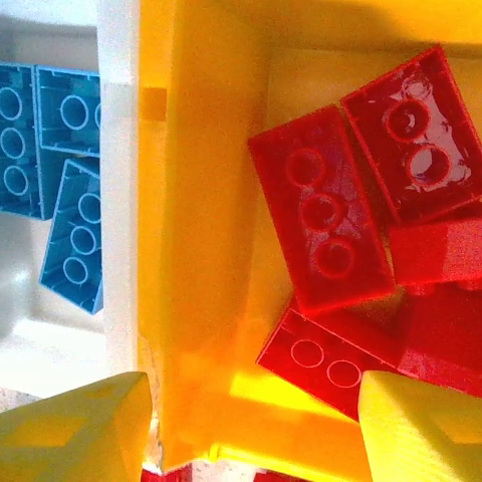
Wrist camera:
1. how much left or right till im lined up with the red oblong plastic brick at (314, 195)
In centimeters, please. Reply in plain English.
Approximately 1.8 cm right.
2. How far are the gripper fingertips from the blue lego at (71, 268) in centimeters? Reply in plain English.
About 11.8 cm straight-line.
3. Find the gripper-frame vertical offset from the pointing axis to the red oblong plastic brick at (314, 195). In centimeters, please. Reply in plain English.
Around 3.3 cm up, I think.
4. How deep is the red oblong plastic brick at (314, 195) relative to the fingertips, in the gripper's pointing direction in centimeters? Reply in plain English.
4.6 cm along the approach axis.
